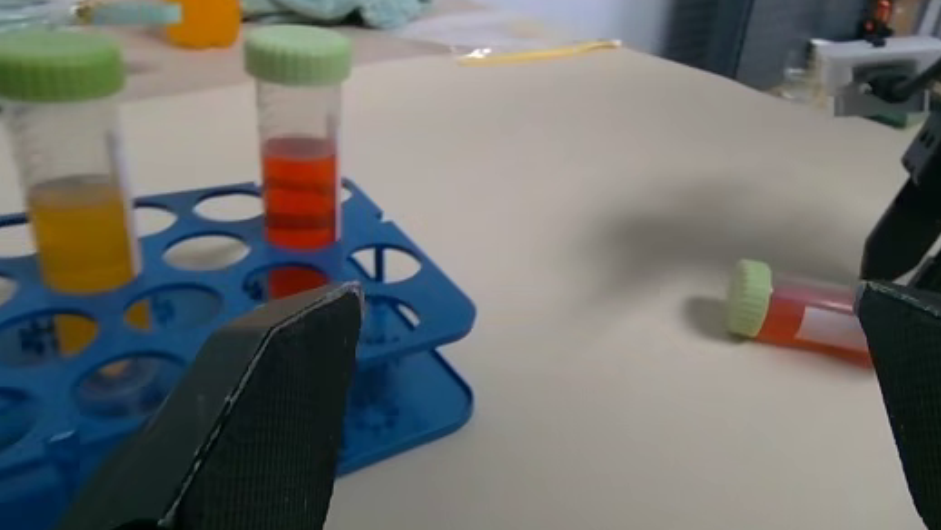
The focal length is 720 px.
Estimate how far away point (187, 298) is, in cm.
23.0
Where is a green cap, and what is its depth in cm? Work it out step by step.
Pixel: (287, 55)
Edges: (245, 55), (350, 55)
Apparent size = 350 - 245 = 105 px
Real size ≈ 3.2 cm
Distance = focal length · real size / apparent size = 720 · 3.2 / 105 = 21.9 cm
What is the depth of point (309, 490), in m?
0.080
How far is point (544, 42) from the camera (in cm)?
76.3
